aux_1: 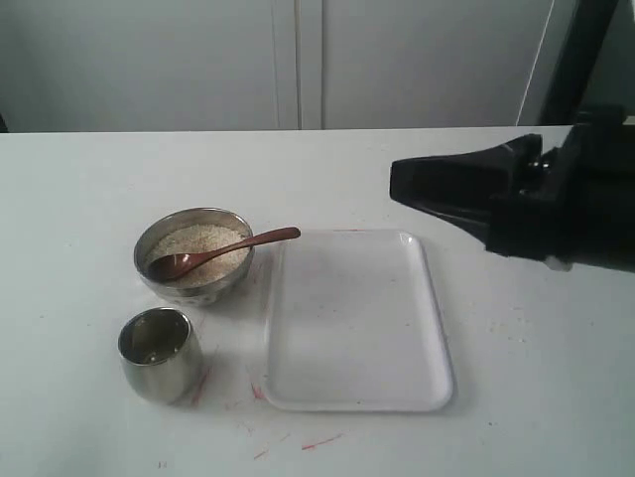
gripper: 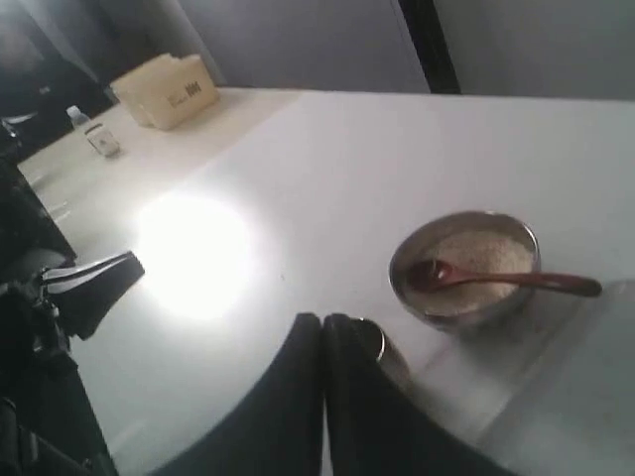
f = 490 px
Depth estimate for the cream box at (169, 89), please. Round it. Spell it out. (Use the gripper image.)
One hundred eighty-one centimetres.
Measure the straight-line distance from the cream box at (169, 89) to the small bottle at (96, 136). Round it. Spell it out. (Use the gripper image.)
Thirty-nine centimetres.
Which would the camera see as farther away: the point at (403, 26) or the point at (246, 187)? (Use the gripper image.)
The point at (403, 26).
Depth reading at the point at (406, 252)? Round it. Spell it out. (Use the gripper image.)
Fifty-three centimetres.
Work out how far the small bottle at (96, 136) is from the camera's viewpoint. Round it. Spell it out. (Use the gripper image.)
One hundred ninety-six centimetres.
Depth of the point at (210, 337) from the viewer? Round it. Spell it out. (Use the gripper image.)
Sixty-nine centimetres.
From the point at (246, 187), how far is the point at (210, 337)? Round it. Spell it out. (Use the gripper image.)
Forty-two centimetres.
